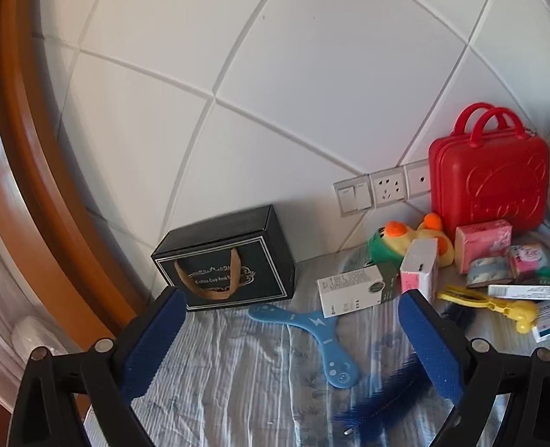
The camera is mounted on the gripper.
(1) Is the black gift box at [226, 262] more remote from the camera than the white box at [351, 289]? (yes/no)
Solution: yes
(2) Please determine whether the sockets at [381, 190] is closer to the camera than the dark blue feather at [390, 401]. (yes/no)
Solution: no
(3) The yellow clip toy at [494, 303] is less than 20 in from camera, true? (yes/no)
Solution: yes
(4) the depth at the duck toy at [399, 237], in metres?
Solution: 0.467 m
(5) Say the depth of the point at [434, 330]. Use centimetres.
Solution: 7.6 cm
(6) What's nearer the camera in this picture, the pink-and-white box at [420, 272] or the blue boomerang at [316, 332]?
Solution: the pink-and-white box
